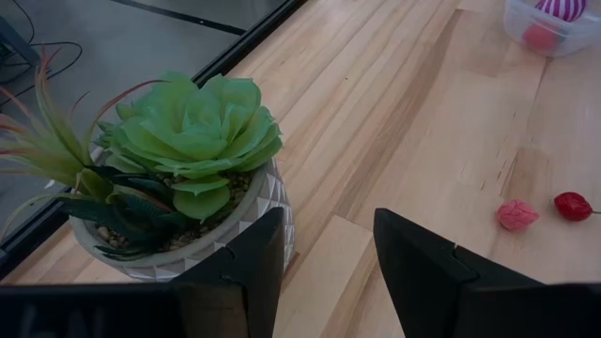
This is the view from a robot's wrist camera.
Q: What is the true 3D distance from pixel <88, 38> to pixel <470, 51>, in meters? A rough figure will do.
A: Roughly 2.99 meters.
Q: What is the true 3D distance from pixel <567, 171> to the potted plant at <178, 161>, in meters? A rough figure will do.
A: Roughly 0.36 meters.
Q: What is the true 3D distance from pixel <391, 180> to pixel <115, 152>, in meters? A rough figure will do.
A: Roughly 0.25 meters.
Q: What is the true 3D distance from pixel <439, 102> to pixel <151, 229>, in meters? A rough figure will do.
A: Roughly 0.35 meters.
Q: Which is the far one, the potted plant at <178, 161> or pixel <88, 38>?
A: Pixel <88, 38> is more distant.
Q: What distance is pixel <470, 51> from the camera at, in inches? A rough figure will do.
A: 17 inches, roughly.
